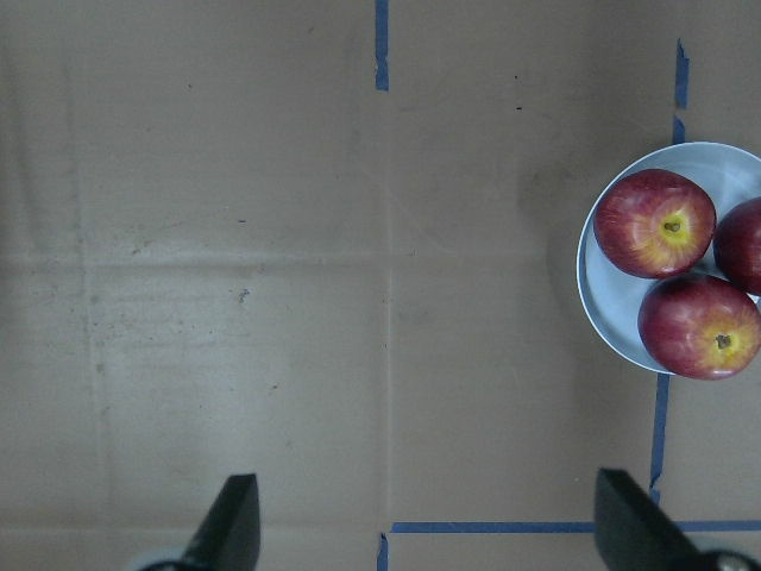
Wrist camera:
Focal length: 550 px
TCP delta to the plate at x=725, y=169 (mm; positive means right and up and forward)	[258, 124, 285]
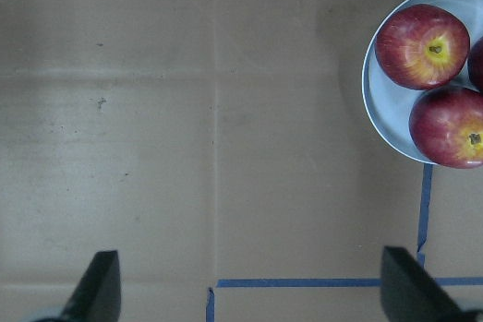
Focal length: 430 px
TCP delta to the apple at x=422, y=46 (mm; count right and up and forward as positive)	[169, 89, 225]
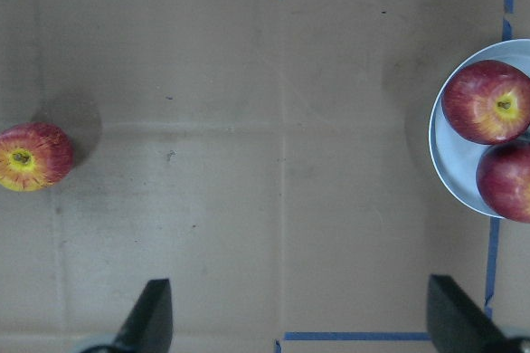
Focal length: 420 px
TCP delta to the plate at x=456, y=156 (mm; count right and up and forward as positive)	[187, 11, 283]
